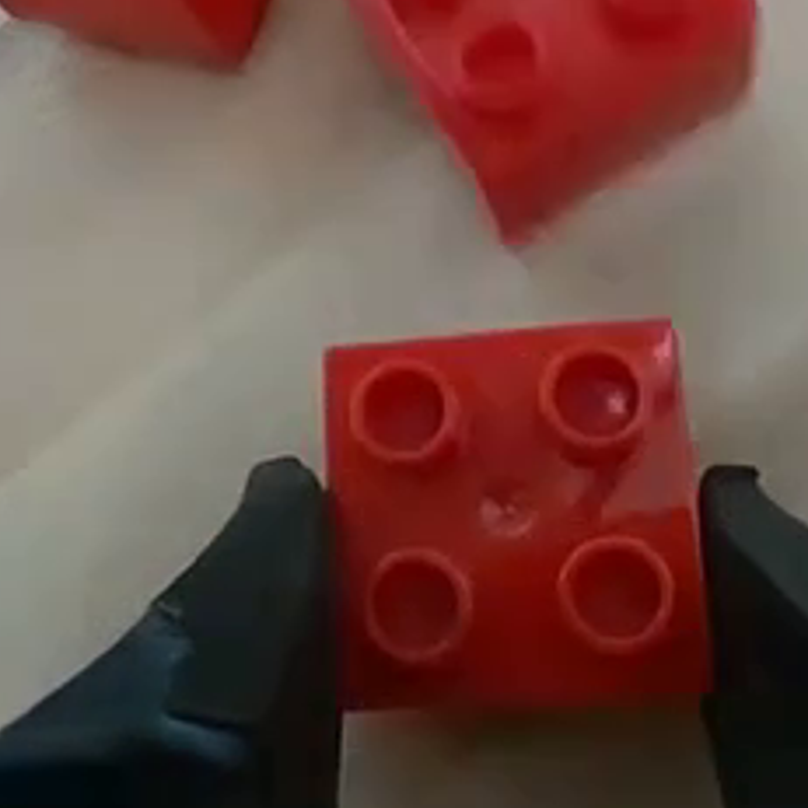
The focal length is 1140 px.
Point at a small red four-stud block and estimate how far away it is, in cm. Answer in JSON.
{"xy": [508, 526], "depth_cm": 9.3}
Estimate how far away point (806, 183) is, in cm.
11.5
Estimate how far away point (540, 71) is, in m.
0.10
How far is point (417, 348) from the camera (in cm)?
9.7
